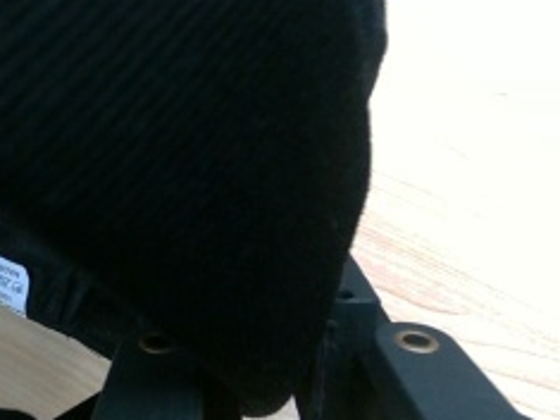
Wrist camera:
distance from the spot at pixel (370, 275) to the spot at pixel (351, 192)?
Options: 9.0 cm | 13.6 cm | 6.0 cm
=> 13.6 cm
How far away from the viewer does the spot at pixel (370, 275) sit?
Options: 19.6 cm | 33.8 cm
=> 19.6 cm
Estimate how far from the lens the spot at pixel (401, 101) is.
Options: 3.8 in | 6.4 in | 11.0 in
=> 11.0 in
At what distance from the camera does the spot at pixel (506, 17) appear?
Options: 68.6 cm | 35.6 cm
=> 35.6 cm
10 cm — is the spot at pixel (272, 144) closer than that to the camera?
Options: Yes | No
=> Yes
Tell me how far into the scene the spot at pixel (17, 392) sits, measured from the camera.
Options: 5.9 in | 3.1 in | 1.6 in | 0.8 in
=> 5.9 in
